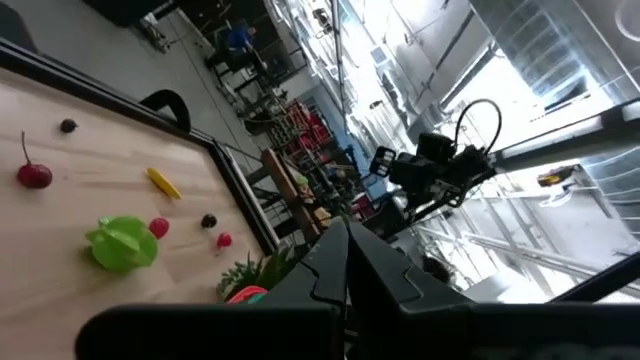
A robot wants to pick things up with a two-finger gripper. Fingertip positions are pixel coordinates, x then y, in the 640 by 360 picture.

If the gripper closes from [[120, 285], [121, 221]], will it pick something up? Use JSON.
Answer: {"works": true}

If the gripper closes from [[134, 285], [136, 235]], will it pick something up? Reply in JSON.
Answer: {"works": true}

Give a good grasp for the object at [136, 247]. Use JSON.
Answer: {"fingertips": [[112, 214], [122, 288]]}

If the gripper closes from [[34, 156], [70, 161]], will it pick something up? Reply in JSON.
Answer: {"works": false, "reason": "misses"}

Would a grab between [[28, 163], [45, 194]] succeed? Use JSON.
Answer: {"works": true}

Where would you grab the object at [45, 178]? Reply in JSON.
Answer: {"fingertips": [[16, 150], [47, 207]]}

